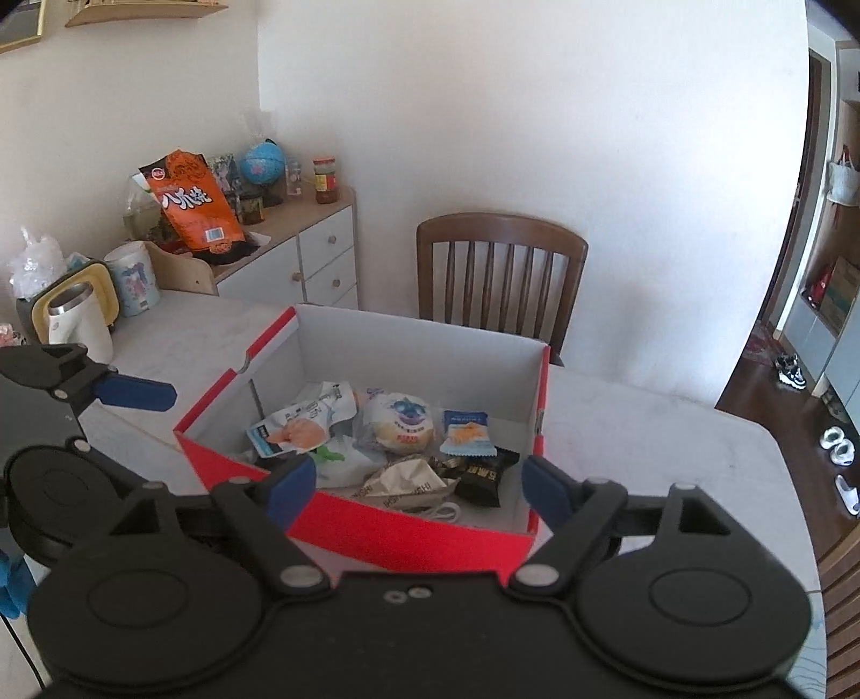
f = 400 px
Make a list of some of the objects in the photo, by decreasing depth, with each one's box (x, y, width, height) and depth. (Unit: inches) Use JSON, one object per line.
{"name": "glass jar", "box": [286, 158, 16, 40], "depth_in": 42.5}
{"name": "glass jar", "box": [313, 156, 26, 48], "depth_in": 41.4}
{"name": "blue globe", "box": [239, 141, 47, 45], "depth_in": 39.3}
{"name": "wooden chair", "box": [417, 213, 171, 152], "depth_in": 38.4}
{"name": "orange snack bag", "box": [140, 150, 114, 115], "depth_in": 23.8}
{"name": "red and white box", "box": [175, 305, 374, 274], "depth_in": 15.8}
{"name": "round packaged snack", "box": [361, 390, 74, 65], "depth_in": 14.6}
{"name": "blue snack packet", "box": [440, 410, 57, 47], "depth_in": 14.5}
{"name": "white snack packet", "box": [246, 382, 111, 76], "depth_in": 14.0}
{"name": "white snack packet", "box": [311, 434, 77, 54], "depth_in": 13.5}
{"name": "black snack packet", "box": [432, 447, 88, 61], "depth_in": 13.2}

